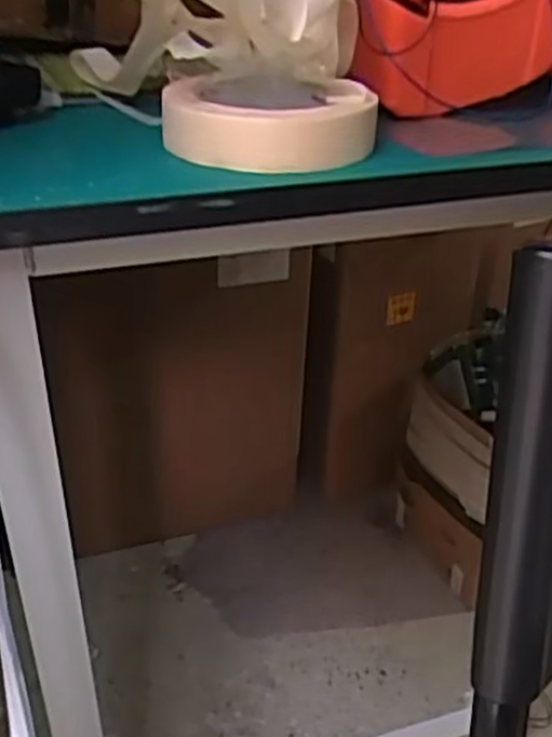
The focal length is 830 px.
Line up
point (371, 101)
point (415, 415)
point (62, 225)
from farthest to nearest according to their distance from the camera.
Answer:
point (415, 415) > point (371, 101) > point (62, 225)

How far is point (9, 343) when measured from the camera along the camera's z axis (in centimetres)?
45.7

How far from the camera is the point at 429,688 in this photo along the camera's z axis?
102.7cm

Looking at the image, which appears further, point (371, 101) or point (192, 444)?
point (192, 444)

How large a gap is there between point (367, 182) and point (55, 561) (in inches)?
12.23

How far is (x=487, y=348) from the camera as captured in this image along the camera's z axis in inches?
44.96

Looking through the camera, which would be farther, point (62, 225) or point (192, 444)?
point (192, 444)

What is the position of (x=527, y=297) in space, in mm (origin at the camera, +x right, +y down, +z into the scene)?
(80, -21, 271)

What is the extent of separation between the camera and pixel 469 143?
1.862 ft

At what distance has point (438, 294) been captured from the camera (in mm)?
1240

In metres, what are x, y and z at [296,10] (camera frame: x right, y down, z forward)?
(0.010, -0.174, 0.450)

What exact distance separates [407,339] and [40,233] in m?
0.964

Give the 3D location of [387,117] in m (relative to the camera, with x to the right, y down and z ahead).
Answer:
(0.067, -0.147, 0.536)

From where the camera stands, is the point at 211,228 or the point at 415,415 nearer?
the point at 211,228

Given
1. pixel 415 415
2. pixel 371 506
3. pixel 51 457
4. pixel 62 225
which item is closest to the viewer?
pixel 62 225

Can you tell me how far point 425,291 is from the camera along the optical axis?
4.025ft

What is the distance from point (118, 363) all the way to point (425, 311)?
1.524 feet

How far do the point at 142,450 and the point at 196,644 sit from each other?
0.968ft

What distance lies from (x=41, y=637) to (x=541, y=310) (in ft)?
1.428

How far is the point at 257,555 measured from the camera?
1269mm

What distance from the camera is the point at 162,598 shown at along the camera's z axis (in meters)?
1.177

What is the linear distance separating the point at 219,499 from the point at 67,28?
0.816 m

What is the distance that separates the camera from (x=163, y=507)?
1.280 metres
